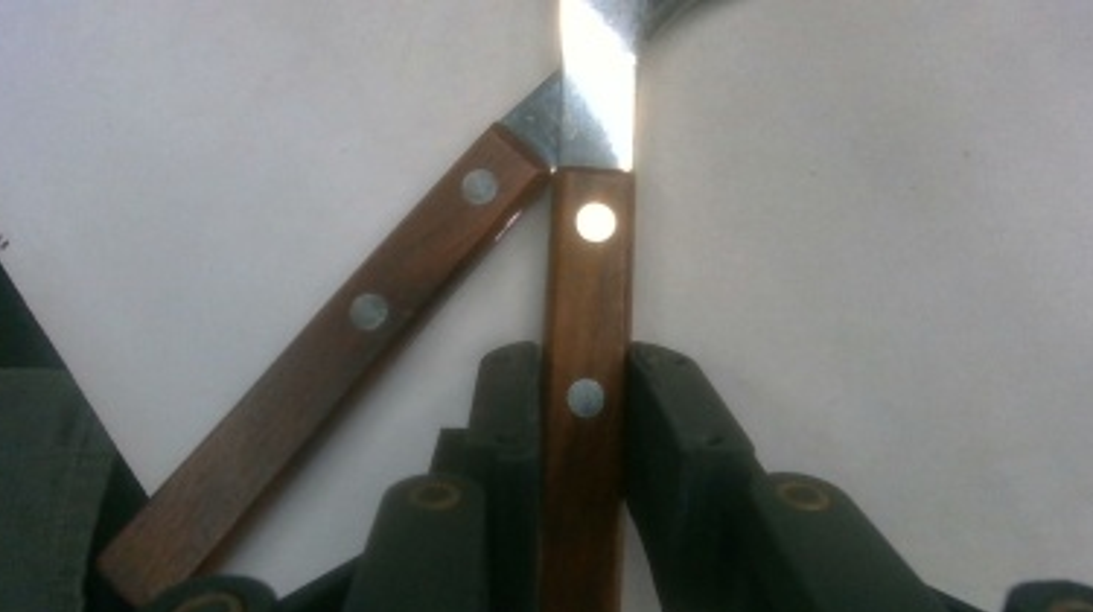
<question>Tell me the width of the wooden handle located at (362, 327) in the real world. I need it in inches. Number only.</question>
<answer>0.5</answer>
<question>What is the depth value of the wooden handle located at (362, 327)? I need it in inches. Number only.</question>
<answer>4.1</answer>
<question>What's the overall length of the wooden handle located at (362, 327)? I need it in inches. Number only.</question>
<answer>3.7</answer>
